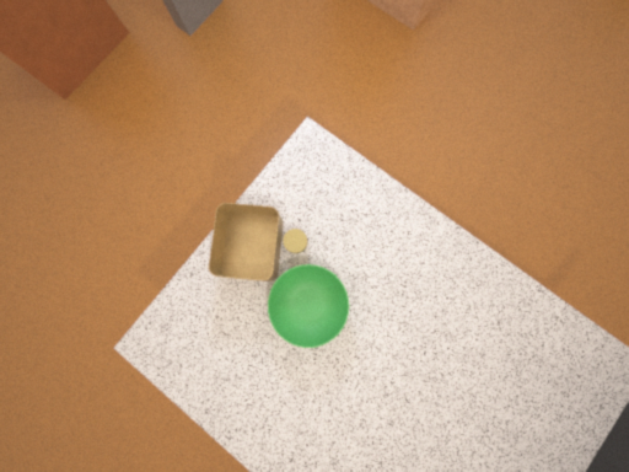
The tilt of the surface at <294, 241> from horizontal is 0 degrees.
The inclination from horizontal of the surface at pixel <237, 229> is 0 degrees.
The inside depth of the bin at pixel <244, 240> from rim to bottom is 3.4 inches.
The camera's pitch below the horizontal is 81 degrees.
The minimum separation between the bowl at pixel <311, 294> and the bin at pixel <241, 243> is 0.4 inches.
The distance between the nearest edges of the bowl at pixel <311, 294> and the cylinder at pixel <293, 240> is 1.7 inches.
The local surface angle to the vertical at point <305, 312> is 90 degrees.
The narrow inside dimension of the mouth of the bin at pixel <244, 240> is 5.5 inches.
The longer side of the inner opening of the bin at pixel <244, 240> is 6.4 inches.
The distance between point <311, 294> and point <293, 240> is 5.4 inches.
